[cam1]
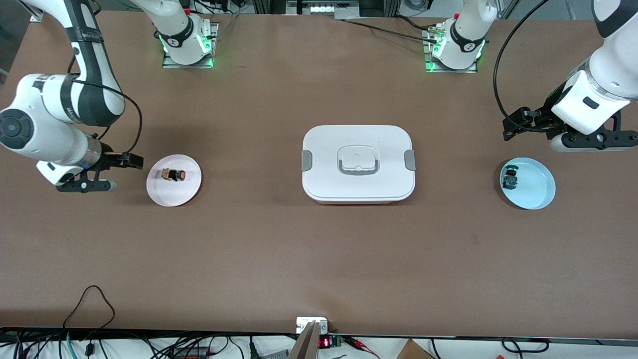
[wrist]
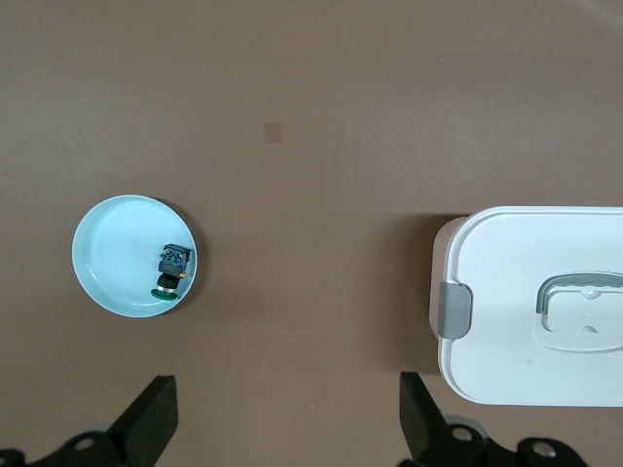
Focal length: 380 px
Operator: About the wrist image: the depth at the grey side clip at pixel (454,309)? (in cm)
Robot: 42.5cm
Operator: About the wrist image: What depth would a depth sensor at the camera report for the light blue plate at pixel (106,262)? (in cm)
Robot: 57.4cm
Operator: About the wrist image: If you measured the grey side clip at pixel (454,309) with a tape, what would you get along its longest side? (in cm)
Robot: 6.5cm
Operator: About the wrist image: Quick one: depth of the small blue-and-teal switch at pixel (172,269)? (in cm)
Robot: 54.4cm
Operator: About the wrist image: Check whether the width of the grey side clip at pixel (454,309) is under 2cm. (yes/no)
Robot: No
